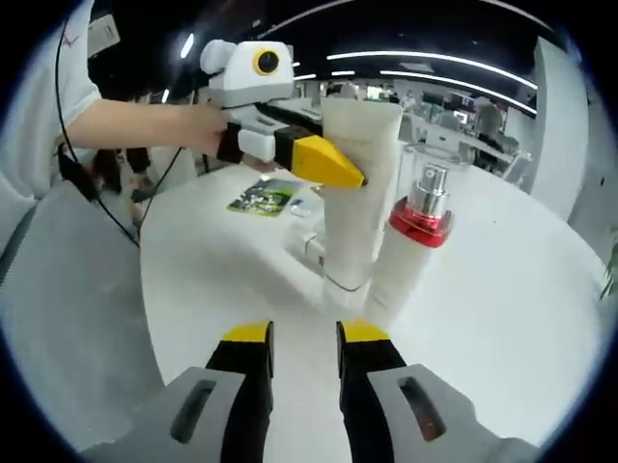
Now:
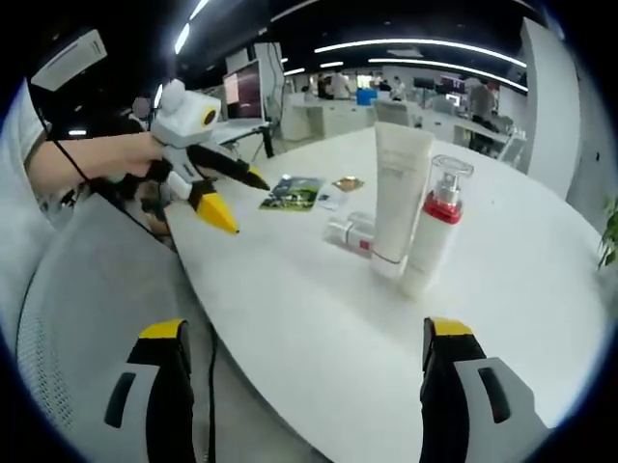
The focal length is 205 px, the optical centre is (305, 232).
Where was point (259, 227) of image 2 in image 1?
[220, 228]
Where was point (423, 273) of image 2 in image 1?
[385, 308]
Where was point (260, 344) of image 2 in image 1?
[185, 358]
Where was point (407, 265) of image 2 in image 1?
[369, 294]
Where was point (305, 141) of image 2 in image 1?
hidden
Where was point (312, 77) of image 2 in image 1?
[322, 84]
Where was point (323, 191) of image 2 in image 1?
[298, 195]
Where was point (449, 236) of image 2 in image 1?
[425, 264]
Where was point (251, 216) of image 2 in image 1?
[218, 216]
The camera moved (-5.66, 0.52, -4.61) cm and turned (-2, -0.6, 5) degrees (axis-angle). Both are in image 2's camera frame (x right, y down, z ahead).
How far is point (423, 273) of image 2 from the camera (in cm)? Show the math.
Match in image 1: (385, 308)
Lens distortion: too large to triangulate
Depth ≈ 19.3 cm
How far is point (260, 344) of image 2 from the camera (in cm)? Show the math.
Match in image 1: (185, 358)
Lens distortion: too large to triangulate
Depth ≈ 20.2 cm
